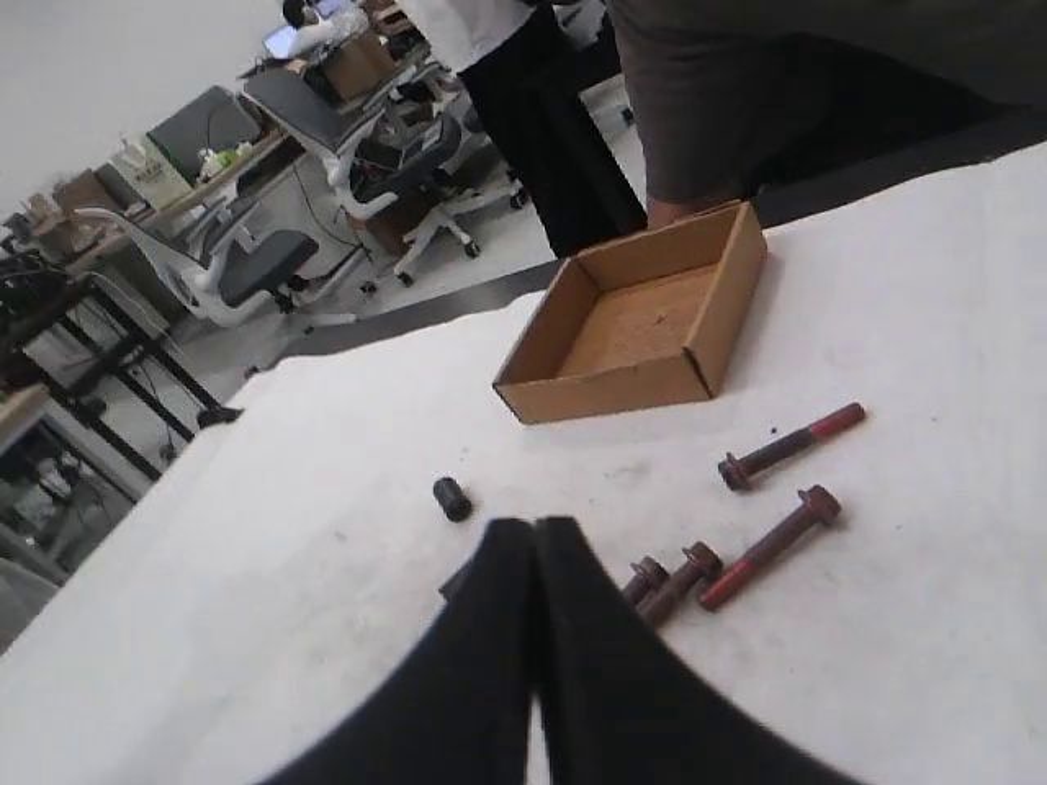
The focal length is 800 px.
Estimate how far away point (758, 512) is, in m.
0.369
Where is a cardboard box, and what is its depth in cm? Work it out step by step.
Pixel: (633, 327)
Edges: (501, 370), (752, 292)
Size in the image = sqrt((752 - 501)^2 + (370 - 292)^2) = 263 px
Actual size: about 17.2 cm
Depth = focal length * actual size / size in the image = 800 * 17.2 / 263 = 52.3 cm
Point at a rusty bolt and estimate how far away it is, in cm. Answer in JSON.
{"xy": [704, 565], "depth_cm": 35.2}
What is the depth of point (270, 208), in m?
3.423
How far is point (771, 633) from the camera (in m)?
0.320
